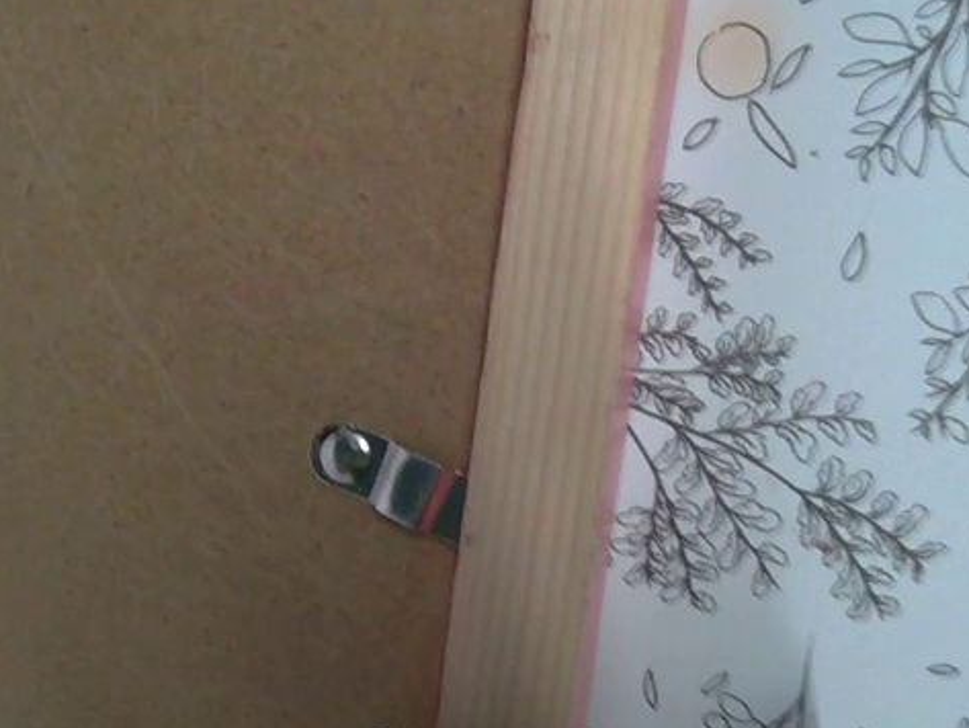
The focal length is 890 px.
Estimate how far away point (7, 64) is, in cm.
11.4
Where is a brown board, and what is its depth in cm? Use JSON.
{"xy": [115, 199], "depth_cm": 11.3}
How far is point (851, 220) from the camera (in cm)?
10.6
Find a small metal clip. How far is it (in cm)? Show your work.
Location: (363, 462)
Edges: (312, 445), (462, 512)
Span in the image = √((462 − 312)² + (512 − 445)²) = 164 px
True span ≈ 2.1 cm
Distance = focal length × true span / span in the image = 890 × 2.1 / 164 = 11.4 cm
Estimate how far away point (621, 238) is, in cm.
10.8
